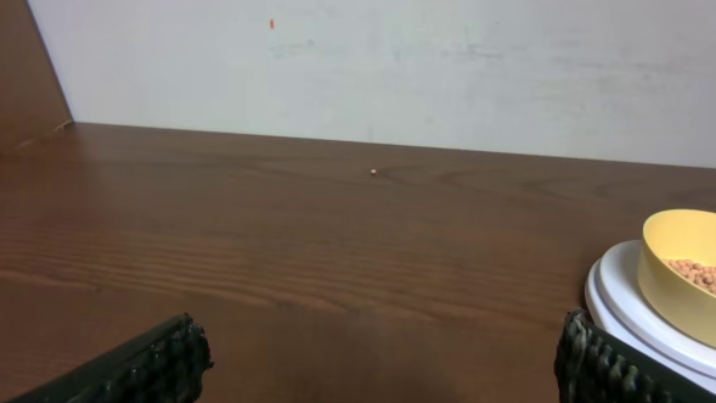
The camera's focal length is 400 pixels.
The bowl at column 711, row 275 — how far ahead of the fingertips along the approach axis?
17.5 centimeters
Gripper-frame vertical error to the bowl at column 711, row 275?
down by 11.0 centimeters
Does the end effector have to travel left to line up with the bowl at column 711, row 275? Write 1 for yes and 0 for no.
0
